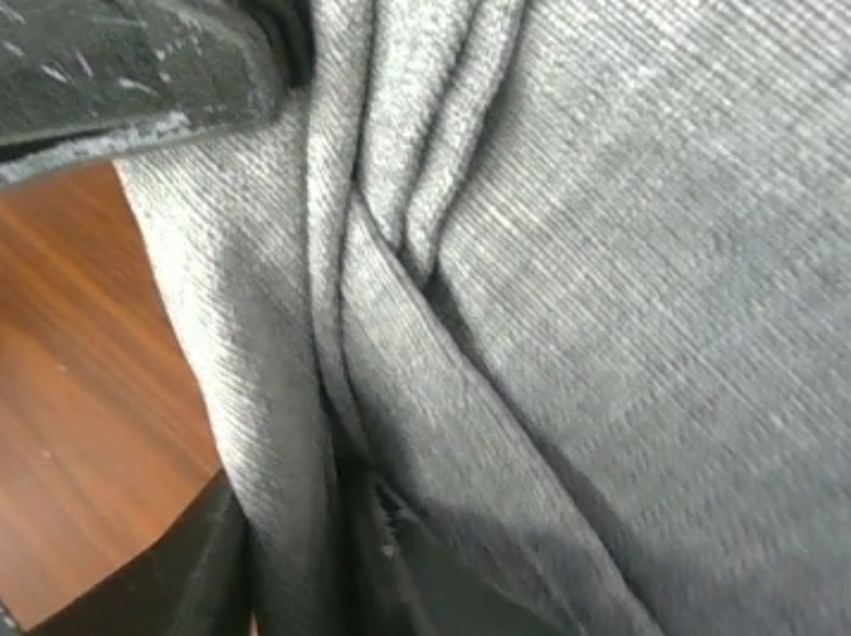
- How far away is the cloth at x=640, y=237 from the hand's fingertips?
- 71 millimetres
